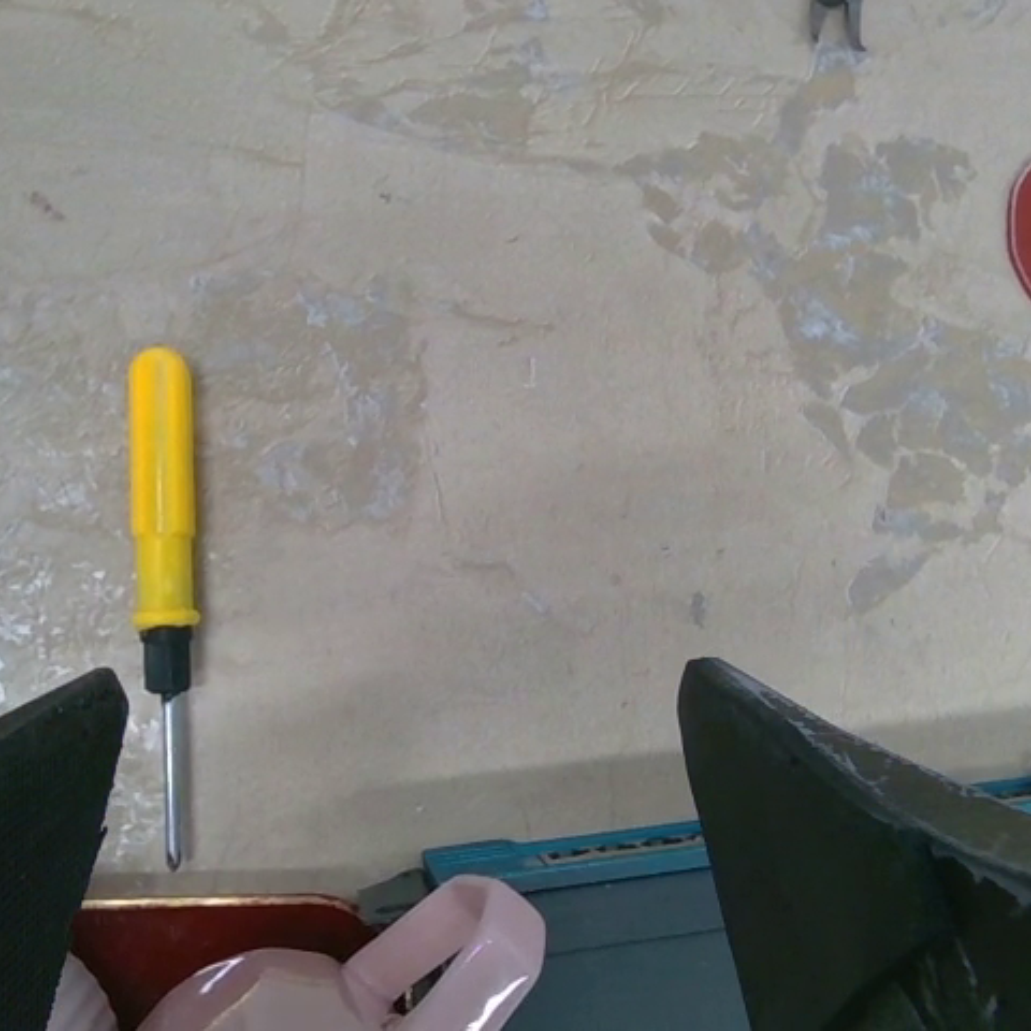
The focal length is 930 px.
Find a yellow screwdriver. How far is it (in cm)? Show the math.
Location: (166, 617)
Endpoints: (160, 348), (172, 868)
Size in the image = sqrt((172 - 160)^2 + (868 - 348)^2) = 520 px
Physical size: about 14.8 cm
Distance from the camera = focal length * physical size / size in the image = 930 * 14.8 / 520 = 26.5 cm
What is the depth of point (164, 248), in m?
0.285
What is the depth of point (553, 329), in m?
0.300
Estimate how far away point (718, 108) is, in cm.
31.9
